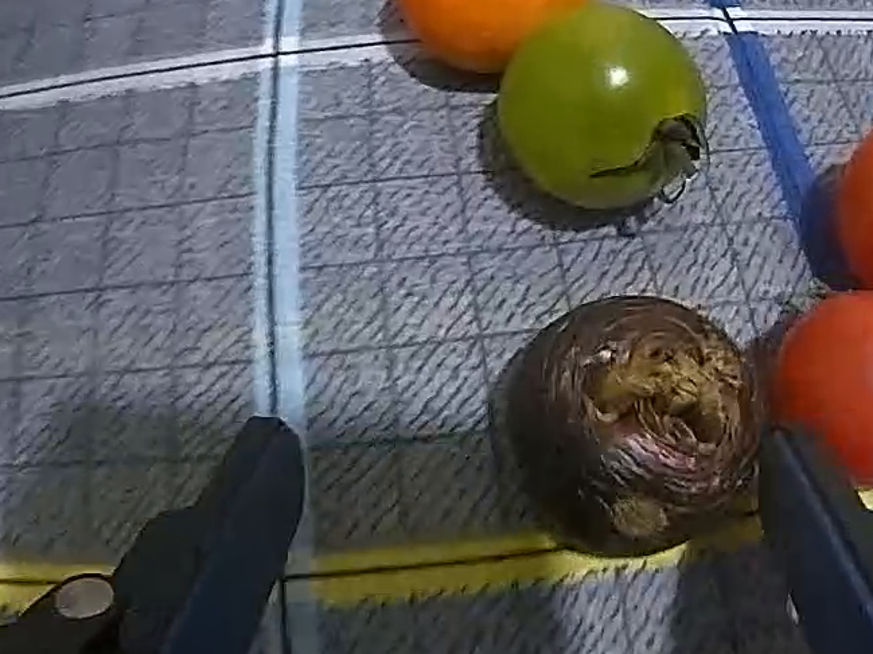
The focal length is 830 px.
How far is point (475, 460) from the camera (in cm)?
13.0
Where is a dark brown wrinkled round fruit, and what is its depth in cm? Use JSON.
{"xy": [632, 411], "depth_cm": 11.1}
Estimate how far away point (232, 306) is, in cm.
14.2
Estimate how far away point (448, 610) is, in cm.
11.6
